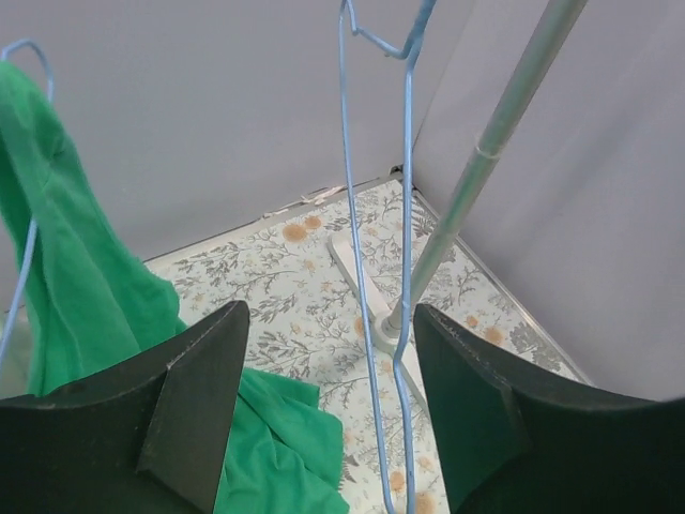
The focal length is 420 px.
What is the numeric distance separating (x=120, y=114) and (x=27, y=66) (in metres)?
0.095

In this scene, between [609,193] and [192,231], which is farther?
[192,231]

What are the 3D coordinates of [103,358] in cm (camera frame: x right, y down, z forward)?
(-18.4, 7.7, 33.1)

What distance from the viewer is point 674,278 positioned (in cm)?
53.3

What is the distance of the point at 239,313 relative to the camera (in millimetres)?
138

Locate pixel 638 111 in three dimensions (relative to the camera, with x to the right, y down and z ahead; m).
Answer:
(0.368, -0.180, 0.501)

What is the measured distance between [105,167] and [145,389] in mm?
506

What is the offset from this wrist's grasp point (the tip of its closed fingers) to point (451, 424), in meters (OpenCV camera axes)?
(0.030, 0.022, -0.047)

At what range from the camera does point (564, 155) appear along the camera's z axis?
23.40 inches

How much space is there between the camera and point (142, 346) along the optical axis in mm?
430

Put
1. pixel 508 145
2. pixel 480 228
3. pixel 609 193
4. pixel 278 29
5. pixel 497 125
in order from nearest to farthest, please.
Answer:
pixel 497 125, pixel 278 29, pixel 609 193, pixel 508 145, pixel 480 228

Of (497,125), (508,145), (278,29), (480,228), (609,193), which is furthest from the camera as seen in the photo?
(480,228)

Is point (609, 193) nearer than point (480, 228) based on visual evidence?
Yes

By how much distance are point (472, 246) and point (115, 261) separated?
63.4cm

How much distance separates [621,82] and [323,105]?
0.386 metres

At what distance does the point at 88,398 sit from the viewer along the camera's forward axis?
6.6 centimetres

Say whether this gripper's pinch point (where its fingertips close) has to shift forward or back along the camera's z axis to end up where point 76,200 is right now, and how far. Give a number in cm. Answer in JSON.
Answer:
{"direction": "forward", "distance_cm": 14.2}

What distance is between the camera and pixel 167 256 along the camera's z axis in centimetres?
64.4

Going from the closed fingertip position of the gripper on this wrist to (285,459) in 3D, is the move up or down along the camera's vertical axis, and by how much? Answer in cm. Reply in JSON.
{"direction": "down", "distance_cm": 20.9}

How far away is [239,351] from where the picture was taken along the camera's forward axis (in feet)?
0.450

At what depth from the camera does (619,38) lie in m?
0.492

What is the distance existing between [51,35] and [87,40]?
0.028 metres

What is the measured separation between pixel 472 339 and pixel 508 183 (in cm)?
65.0

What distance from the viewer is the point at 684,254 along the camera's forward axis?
0.515 metres

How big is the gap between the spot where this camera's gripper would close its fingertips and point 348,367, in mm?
459

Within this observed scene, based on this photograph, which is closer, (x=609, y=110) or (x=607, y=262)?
(x=609, y=110)

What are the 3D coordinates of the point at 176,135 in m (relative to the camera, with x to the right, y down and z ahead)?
(-0.197, -0.156, 0.520)
